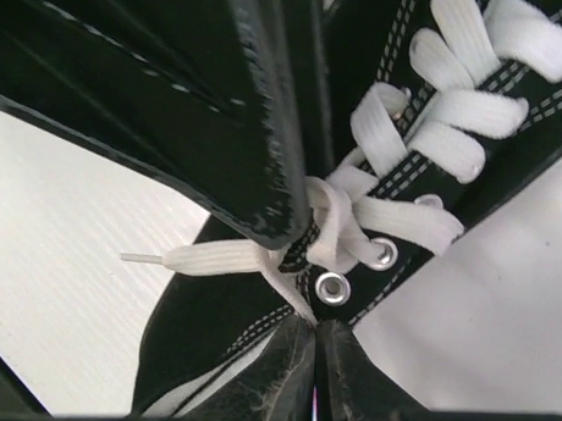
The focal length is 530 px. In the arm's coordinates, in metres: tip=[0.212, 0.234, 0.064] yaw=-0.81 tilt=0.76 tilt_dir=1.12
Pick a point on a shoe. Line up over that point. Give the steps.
Shoe: at (214, 317)
Going straight down, the gripper lands at: (321, 326)
Gap right in the image ≈ -0.044 m
Gap up in the image ≈ -0.006 m
Image right, in the arm's axes = (cos(yaw), sin(yaw)) = (cos(-0.81), sin(-0.81)) = (0.689, -0.724)
Image up, in the arm's axes = (-sin(yaw), cos(yaw)) = (0.724, 0.689)
Move = gap right × image right + gap up × image up = -0.044 × (0.689, -0.724) + (-0.006) × (0.724, 0.689) = (-0.035, 0.028) m
Target = tip + move = (0.212, 0.234) + (-0.035, 0.028) = (0.177, 0.262) m
Length of the move = √((-0.035)² + 0.028²) = 0.045 m
Already lined up (within 0.02 m)? 0.045 ≥ 0.02, so no
